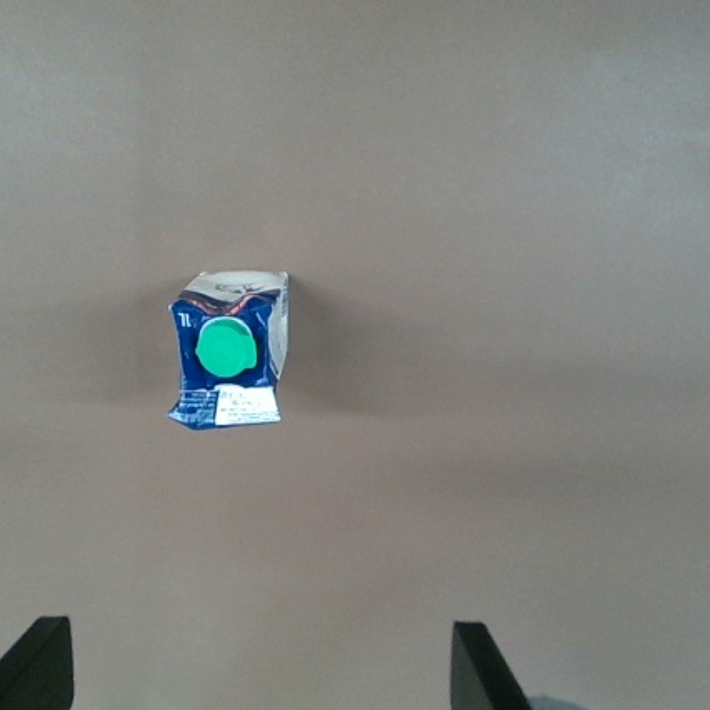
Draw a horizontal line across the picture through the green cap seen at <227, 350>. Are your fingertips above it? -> No.
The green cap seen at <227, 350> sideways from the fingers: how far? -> Probably 1.4 inches to the left.
